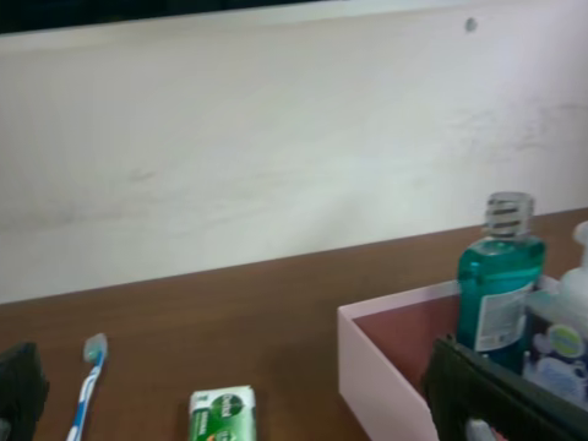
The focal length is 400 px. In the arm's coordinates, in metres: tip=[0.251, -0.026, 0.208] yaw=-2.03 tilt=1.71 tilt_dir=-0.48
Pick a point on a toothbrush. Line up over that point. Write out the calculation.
Toothbrush: at (96, 347)
Where the gripper would land: below the picture
Offset right in the picture ~ -0.186 m
Offset up in the picture ~ 0.314 m
Picture right, in the arm's axes = (cos(yaw), sin(yaw)) = (cos(-2.03), sin(-2.03)) = (-0.443, -0.896)
Picture up, in the arm's axes = (-sin(yaw), cos(yaw)) = (0.896, -0.443)
Move = offset right * picture right + offset up * picture up = -0.186 * (-0.443, -0.896) + 0.314 * (0.896, -0.443) = (0.364, 0.028) m
Goal = tip + move = (0.251, -0.026) + (0.364, 0.028) = (0.615, 0.002) m
Distance to move = sqrt(0.364**2 + 0.028**2) = 0.365 m
Already lined up (within 0.02 m)? 0.365 >= 0.02, so no
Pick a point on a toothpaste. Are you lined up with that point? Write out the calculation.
Toothpaste: at (221, 406)
Where the gripper would land: below the picture
Offset right in the picture ~ -0.032 m
Offset up in the picture ~ 0.189 m
Picture right, in the arm's axes = (cos(yaw), sin(yaw)) = (cos(-2.03), sin(-2.03)) = (-0.443, -0.896)
Picture up, in the arm's axes = (-sin(yaw), cos(yaw)) = (0.896, -0.443)
Move = offset right * picture right + offset up * picture up = -0.032 * (-0.443, -0.896) + 0.189 * (0.896, -0.443) = (0.184, -0.055) m
Goal = tip + move = (0.251, -0.026) + (0.184, -0.055) = (0.435, -0.081) m
Distance to move = sqrt(0.184**2 + (-0.055)**2) = 0.192 m
Lined up (within 0.02 m)? 0.192 >= 0.02, so no
